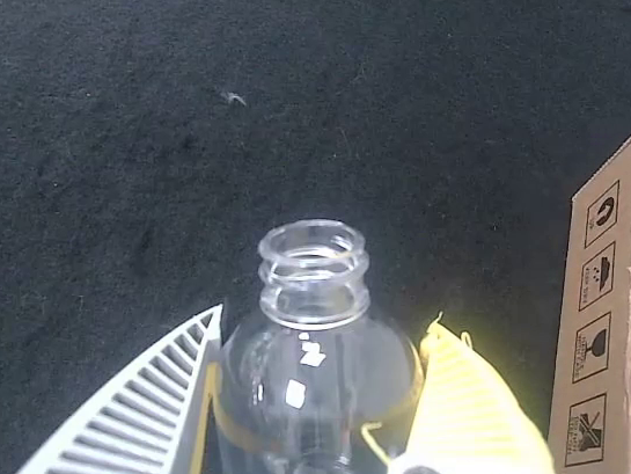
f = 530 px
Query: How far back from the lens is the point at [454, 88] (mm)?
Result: roughly 301 mm
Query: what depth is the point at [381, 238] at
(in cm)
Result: roughly 24.7 cm
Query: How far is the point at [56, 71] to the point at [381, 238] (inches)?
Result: roughly 7.6 in
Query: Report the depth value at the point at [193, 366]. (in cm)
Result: roughly 10.7 cm
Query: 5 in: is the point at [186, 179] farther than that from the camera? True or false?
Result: true
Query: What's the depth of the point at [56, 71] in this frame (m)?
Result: roughly 0.277 m
